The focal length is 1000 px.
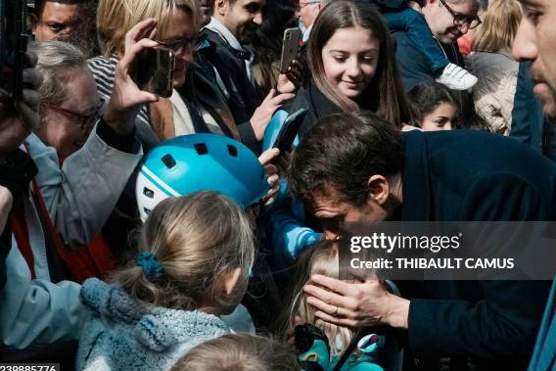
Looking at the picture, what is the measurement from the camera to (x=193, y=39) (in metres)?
3.96

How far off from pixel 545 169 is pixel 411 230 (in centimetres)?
48

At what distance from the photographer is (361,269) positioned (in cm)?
344

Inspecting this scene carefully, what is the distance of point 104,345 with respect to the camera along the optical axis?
2.69m

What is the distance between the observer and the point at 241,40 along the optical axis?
6442mm

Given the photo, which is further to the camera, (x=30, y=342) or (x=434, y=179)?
(x=434, y=179)

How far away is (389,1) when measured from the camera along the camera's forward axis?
6462mm

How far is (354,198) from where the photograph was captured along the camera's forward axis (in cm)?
342

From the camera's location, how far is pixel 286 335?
3395mm

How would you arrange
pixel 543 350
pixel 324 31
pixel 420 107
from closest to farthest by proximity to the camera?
pixel 543 350 < pixel 324 31 < pixel 420 107

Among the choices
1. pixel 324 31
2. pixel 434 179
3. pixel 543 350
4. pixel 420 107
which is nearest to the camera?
pixel 543 350

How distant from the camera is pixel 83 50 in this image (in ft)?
15.7

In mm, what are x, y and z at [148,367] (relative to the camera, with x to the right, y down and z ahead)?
(-345, 484, 2665)

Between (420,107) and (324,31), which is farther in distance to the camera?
(420,107)

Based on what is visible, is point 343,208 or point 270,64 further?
point 270,64

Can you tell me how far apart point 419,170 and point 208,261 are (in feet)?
2.78

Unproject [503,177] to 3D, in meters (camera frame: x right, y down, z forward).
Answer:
(0.68, -0.02, 3.01)

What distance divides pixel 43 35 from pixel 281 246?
188 cm

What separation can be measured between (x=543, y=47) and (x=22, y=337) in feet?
5.08

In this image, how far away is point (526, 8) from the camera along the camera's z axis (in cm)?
234

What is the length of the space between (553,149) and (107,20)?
2.80m

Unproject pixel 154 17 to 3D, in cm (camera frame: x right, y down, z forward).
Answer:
(-47, -64, 379)

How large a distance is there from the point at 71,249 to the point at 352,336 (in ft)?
3.21
